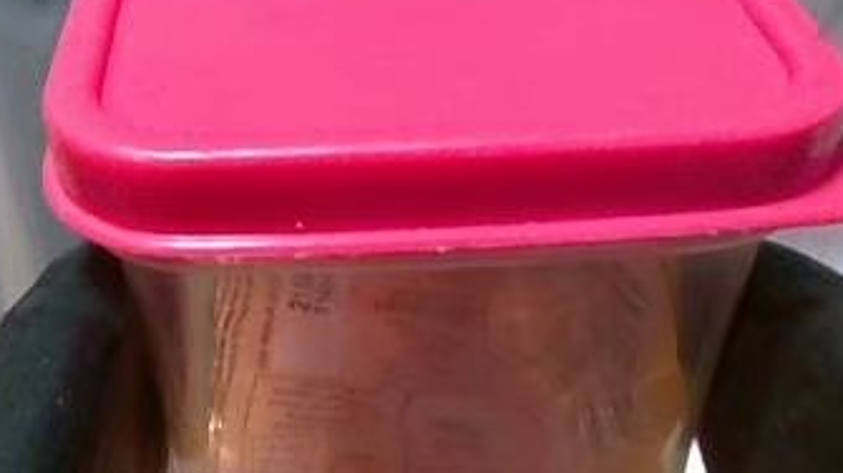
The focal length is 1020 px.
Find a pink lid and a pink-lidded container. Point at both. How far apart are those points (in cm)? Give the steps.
Pink lid: pixel (421, 21), depth ≈ 8.8 cm
Pink-lidded container: pixel (439, 114), depth ≈ 7.3 cm
Difference in the image plane ≈ 0.9 cm
Depth difference = 8.8 − 7.3 = 1.5 cm
Distance = √(difference in the image plane² + depth difference²) = √(0.9² + 1.5²) = 1.7 cm
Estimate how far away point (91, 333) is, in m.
0.08
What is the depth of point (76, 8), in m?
0.09
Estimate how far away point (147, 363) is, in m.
0.09
